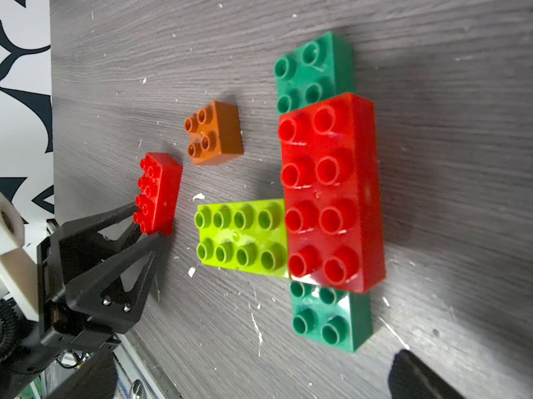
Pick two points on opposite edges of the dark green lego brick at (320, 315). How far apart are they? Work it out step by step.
Physical size ≈ 3.6 cm
Opposite edges: (292, 311), (371, 324)
Size in pixels = √((371 - 292)² + (324 - 311)²) = 80 px
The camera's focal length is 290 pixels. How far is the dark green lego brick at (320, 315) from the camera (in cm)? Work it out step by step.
Distance from the camera = focal length · physical size / size in pixels = 290 · 3.6 / 80 = 13.1 cm
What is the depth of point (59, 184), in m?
0.608
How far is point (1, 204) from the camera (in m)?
0.194
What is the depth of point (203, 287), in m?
0.240
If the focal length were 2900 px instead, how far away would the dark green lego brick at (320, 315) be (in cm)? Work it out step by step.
Distance from the camera = focal length · physical size / size in pixels = 2900 · 3.6 / 80 = 130.5 cm
